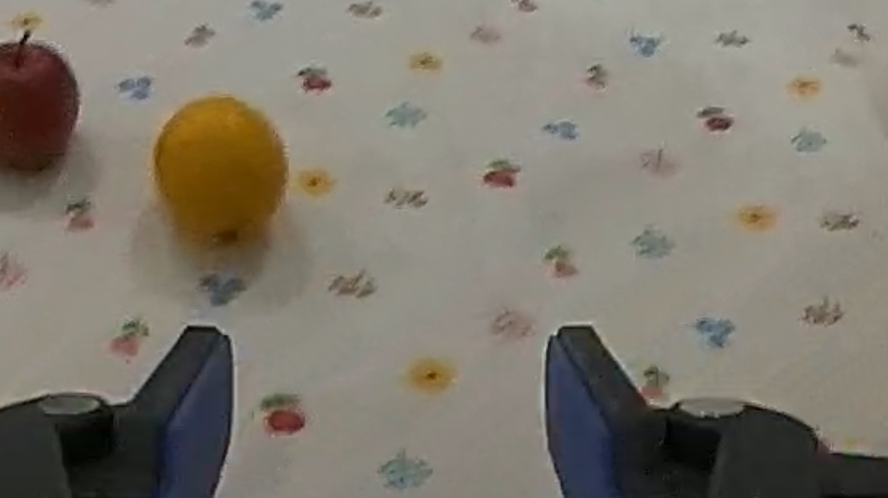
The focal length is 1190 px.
**From the camera's view, would pushing the red fruit at (x=11, y=91) on its right side make it slide toward the yellow fruit at (x=216, y=163)?**
no

**To bring the yellow fruit at (x=216, y=163) into the middle of the view after focusing on the red fruit at (x=11, y=91), should I tell the operator to pan right or left?**
right

